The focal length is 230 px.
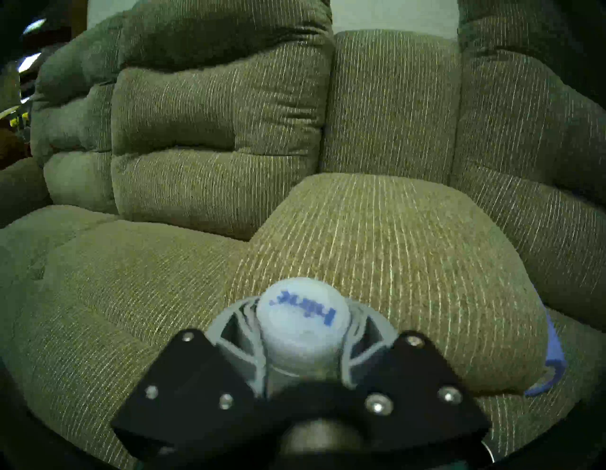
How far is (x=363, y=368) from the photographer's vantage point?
71 millimetres

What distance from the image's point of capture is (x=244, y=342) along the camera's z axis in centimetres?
8.3

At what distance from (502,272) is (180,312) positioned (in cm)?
39.5

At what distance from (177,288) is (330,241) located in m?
0.27

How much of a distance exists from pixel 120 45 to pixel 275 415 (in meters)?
0.83

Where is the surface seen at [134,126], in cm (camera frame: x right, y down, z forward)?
(-41.2, -25.9, 51.1)

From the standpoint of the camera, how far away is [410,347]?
7.3cm

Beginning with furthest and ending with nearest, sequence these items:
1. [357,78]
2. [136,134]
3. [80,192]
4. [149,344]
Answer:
[80,192]
[136,134]
[357,78]
[149,344]

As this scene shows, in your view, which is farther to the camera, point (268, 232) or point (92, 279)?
point (92, 279)

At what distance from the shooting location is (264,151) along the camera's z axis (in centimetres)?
45.1

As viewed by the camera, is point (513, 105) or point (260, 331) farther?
point (513, 105)

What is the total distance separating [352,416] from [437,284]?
166mm

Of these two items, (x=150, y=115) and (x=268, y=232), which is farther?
(x=150, y=115)

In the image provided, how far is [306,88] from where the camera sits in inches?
16.97

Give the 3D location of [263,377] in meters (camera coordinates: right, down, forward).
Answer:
(-0.011, 0.044, 0.065)

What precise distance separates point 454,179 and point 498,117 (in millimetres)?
150

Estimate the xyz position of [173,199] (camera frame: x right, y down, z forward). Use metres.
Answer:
(-0.297, -0.074, 0.523)

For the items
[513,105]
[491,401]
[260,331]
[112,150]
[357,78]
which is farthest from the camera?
[112,150]

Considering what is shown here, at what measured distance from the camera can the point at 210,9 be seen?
1.250 ft

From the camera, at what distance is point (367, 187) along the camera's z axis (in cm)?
34.8

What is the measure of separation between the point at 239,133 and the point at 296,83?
0.15 m

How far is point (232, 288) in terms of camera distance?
0.696ft

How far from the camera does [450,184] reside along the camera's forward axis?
18.45 inches
